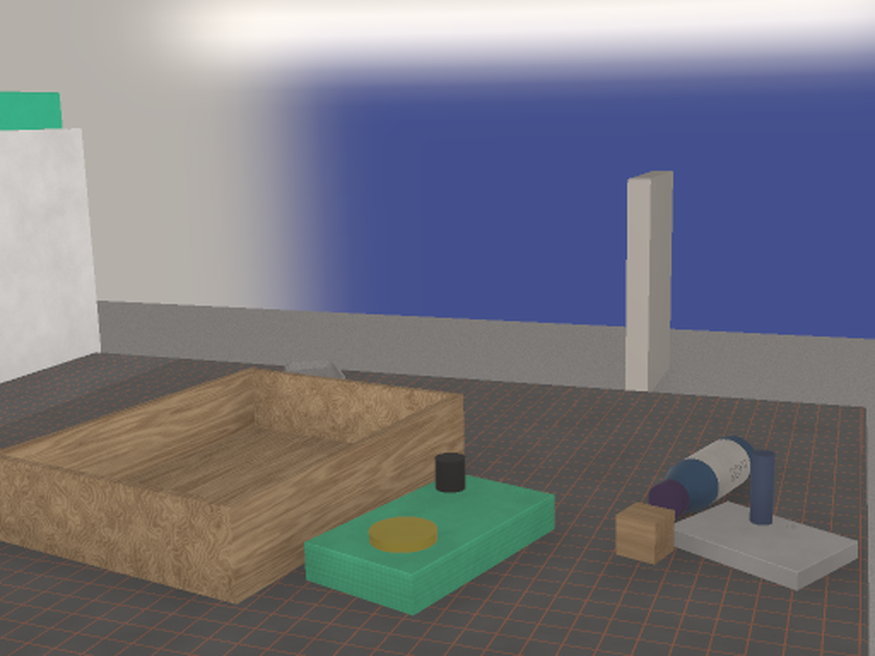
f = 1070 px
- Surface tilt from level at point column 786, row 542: 0 degrees
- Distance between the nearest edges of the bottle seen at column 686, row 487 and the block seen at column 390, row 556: 77 millimetres
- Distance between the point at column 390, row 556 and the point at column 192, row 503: 143 millimetres
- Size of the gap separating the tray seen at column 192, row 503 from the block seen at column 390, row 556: 19 millimetres
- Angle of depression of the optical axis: 11 degrees
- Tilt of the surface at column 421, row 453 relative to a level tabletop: 90 degrees
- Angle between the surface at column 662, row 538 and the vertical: 0 degrees
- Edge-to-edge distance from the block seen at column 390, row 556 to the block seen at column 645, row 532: 65 millimetres
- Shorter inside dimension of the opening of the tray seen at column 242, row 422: 241 millimetres
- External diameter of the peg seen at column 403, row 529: 50 millimetres
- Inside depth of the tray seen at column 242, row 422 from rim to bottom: 63 millimetres
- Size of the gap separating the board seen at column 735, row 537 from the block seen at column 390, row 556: 89 millimetres
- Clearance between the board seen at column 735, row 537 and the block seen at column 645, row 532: 6 millimetres
